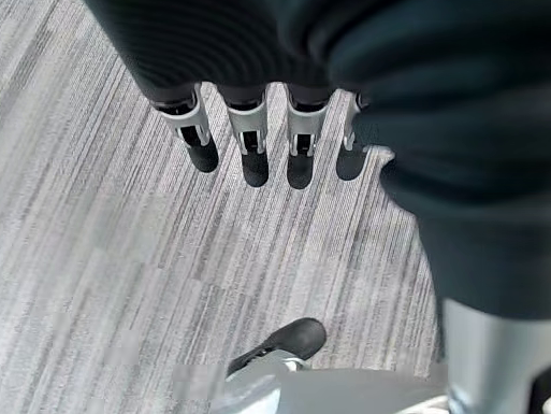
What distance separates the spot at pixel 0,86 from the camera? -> About 64.7 cm.
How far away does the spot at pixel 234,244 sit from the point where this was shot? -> About 57.8 cm.
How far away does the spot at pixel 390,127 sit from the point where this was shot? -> About 5.8 cm.
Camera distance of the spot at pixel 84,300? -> About 55.1 cm.
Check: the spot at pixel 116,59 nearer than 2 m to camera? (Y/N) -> Y.
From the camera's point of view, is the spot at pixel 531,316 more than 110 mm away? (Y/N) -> N.
